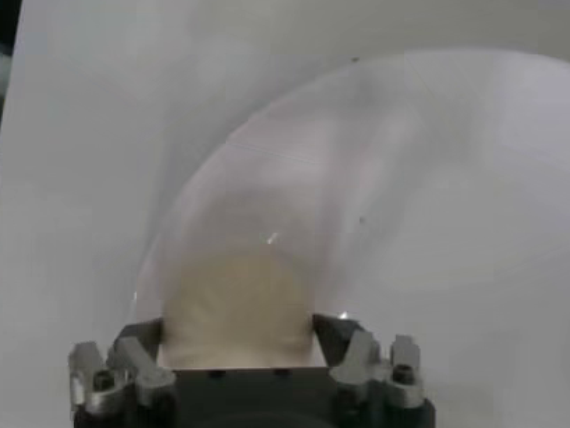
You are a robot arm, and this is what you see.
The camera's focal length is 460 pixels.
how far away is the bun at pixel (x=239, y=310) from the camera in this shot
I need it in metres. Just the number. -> 0.230
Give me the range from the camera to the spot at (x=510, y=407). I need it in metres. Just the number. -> 0.251
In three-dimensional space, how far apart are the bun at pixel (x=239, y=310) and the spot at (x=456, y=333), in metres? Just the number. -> 0.116
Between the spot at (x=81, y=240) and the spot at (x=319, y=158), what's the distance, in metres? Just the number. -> 0.145
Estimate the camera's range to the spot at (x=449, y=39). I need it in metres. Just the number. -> 0.268
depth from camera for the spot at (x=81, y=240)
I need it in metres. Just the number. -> 0.260
